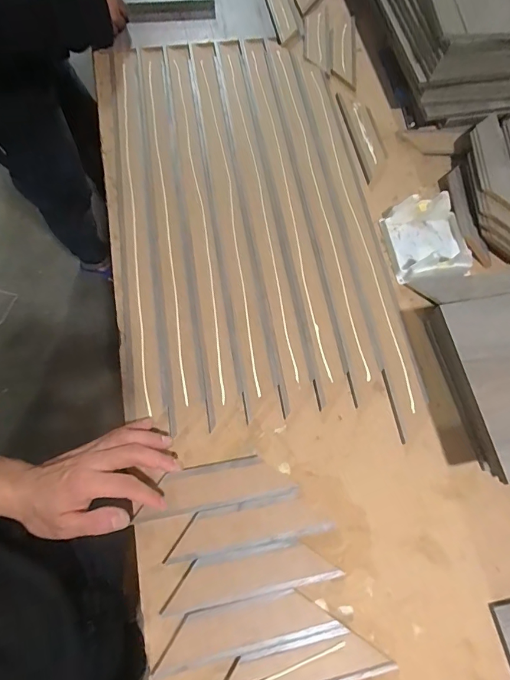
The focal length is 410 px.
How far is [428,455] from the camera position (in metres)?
0.48

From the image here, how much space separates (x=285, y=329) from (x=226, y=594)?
30.4 centimetres

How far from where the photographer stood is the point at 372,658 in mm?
404

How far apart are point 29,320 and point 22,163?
25.01 inches

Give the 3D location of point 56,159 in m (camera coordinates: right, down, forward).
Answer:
(-0.538, -0.490, 1.104)

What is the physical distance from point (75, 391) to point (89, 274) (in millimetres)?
455

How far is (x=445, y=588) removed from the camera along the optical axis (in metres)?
0.43

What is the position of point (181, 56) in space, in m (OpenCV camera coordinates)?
(-0.120, -0.463, 0.667)

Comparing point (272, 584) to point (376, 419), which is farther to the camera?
point (376, 419)

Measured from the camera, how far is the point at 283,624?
0.41 metres

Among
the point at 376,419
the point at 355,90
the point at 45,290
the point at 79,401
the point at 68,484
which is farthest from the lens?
the point at 45,290

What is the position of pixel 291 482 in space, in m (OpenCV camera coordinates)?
(0.041, 0.163, 0.465)

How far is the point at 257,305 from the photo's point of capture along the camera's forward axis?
533 mm

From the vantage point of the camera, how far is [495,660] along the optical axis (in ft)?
1.35

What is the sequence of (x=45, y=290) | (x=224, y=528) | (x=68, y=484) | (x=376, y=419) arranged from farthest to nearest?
(x=45, y=290) > (x=376, y=419) > (x=224, y=528) > (x=68, y=484)

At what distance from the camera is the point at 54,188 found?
1.21m

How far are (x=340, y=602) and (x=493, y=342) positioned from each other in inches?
12.54

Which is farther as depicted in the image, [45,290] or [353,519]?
[45,290]

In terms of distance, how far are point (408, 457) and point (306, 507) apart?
13.8cm

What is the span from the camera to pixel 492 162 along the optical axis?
0.58m

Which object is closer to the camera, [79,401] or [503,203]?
[503,203]

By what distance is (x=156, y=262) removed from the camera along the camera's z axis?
562 millimetres

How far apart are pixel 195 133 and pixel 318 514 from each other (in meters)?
0.55
